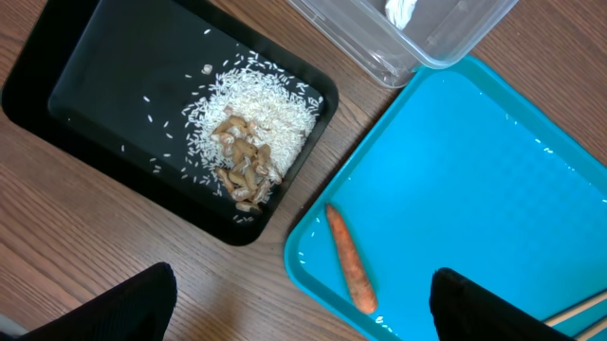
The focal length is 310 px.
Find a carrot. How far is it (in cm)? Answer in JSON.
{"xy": [355, 274], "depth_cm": 32.1}
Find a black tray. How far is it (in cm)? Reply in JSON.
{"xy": [112, 50], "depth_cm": 31.1}
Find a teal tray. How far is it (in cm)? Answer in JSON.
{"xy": [467, 189], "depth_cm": 33.9}
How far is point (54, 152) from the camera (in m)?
0.322
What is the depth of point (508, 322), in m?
0.062
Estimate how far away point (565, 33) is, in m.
0.326
